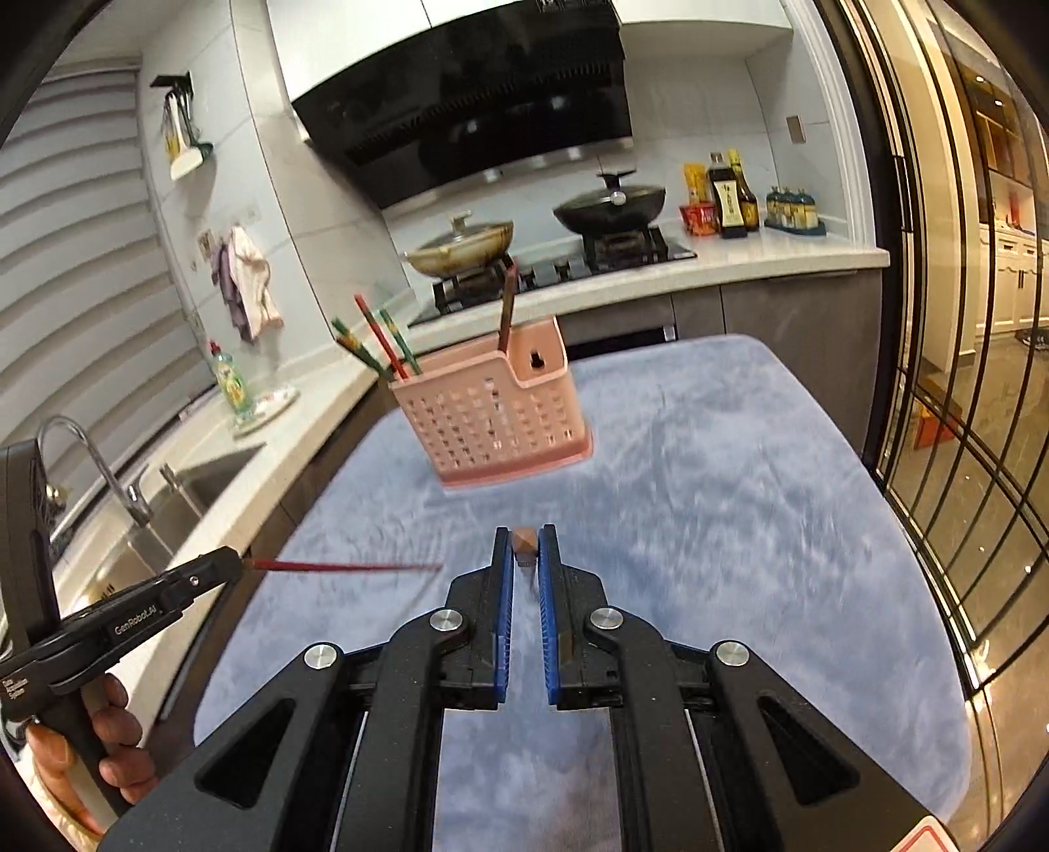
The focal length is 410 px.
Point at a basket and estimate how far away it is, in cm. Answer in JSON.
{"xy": [490, 415], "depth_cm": 41.9}
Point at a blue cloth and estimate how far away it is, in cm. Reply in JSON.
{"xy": [722, 510], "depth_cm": 31.9}
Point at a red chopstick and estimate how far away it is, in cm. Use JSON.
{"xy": [347, 569], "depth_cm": 40.4}
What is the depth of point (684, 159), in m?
1.078
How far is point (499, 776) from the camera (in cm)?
19.3
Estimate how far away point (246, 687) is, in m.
0.288
